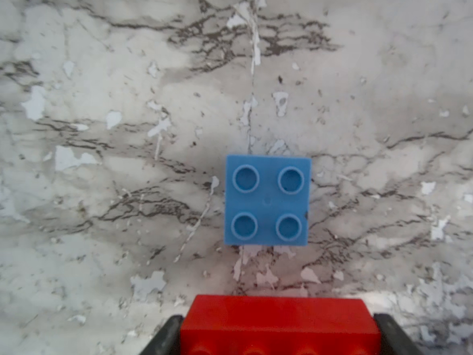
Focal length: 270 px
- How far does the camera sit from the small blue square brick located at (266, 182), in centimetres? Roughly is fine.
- 10 cm.
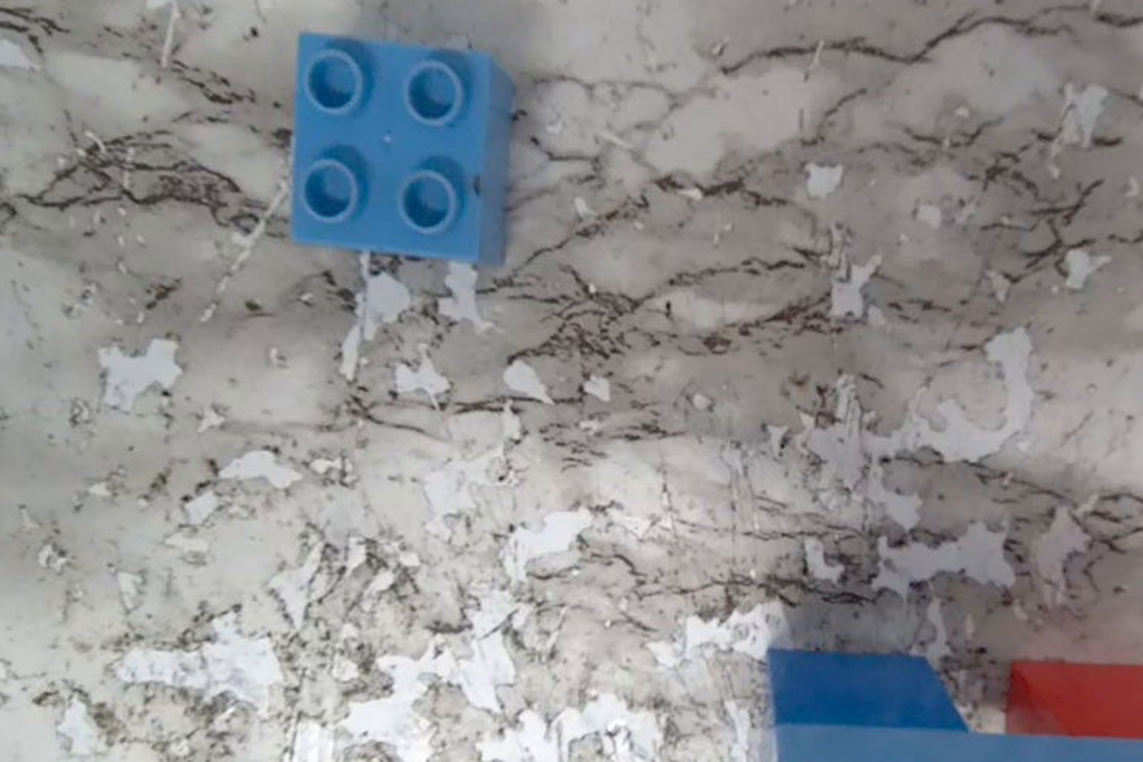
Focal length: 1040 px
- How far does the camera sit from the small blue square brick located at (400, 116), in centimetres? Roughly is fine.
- 17 cm.
